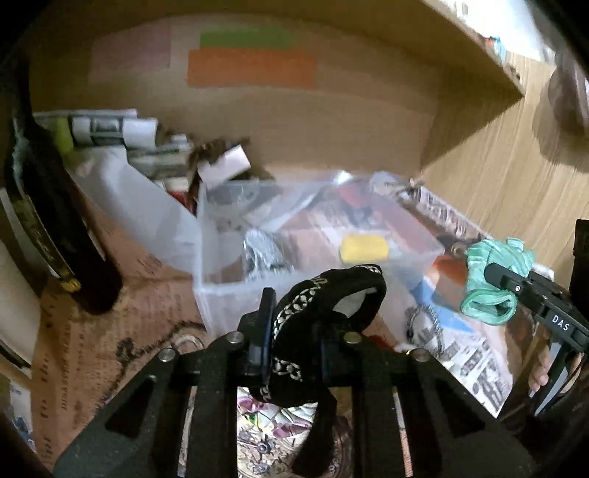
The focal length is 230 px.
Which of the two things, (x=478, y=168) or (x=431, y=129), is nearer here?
(x=478, y=168)

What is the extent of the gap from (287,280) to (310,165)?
0.312 meters

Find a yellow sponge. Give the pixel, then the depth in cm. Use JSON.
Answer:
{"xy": [364, 248], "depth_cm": 27.2}

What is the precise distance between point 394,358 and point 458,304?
0.848ft

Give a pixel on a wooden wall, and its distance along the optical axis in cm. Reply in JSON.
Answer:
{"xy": [331, 121], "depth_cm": 36.8}

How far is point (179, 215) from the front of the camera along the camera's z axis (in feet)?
0.851

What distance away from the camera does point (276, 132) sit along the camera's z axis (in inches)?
14.01

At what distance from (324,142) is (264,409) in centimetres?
41.1

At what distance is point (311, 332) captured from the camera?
0.291 ft

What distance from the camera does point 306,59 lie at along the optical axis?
28.1 cm

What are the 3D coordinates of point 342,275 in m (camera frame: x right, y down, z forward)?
(0.023, 0.018, 0.107)

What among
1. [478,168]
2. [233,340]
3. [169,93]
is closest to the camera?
[233,340]

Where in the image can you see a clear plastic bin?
[228, 290]

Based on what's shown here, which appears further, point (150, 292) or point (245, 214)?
point (245, 214)

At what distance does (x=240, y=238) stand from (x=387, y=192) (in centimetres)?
38.3

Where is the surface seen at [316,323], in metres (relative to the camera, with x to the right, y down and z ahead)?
(0.009, 0.036, 0.090)

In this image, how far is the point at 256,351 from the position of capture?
76mm

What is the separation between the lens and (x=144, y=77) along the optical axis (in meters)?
0.218

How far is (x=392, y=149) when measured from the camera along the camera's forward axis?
0.440 meters

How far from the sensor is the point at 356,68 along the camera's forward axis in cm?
30.6
